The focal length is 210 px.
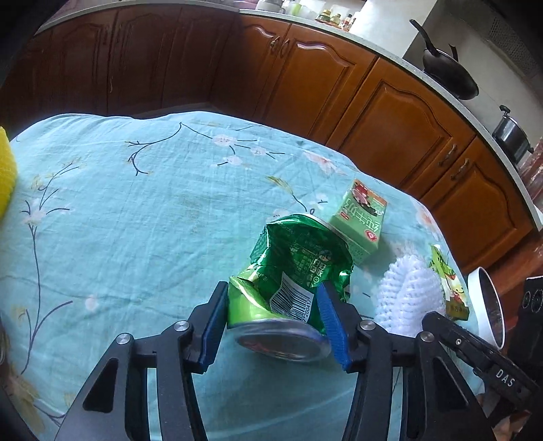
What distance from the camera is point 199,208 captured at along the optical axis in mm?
160

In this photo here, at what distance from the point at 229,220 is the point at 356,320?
0.120 metres

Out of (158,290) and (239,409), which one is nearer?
(239,409)

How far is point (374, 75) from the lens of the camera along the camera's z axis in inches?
20.81

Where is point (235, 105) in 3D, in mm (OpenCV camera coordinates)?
(-231, -741, 1042)

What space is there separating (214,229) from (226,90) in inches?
48.80

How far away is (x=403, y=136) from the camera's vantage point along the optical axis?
581mm

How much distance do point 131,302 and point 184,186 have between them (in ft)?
0.346

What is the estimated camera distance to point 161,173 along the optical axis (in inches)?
6.50

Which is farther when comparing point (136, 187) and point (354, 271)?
point (354, 271)

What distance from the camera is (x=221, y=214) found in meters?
0.164

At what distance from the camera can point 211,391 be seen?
0.091m

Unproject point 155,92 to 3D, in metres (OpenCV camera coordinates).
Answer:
(-0.680, -0.800, 0.849)

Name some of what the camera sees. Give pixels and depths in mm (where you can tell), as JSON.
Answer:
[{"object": "yellow foam net", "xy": [7, 170]}, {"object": "green carton", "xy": [362, 221], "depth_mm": 171}, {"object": "white foam net", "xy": [407, 291]}, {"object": "white bowl", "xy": [484, 305]}, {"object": "crushed green can", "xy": [291, 268], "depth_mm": 114}, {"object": "juice pouch", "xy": [448, 281]}]

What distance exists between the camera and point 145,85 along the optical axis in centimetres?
76.5

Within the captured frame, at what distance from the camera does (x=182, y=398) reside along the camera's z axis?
0.042m

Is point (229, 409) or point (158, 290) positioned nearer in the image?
point (229, 409)

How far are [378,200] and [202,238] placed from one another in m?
0.173
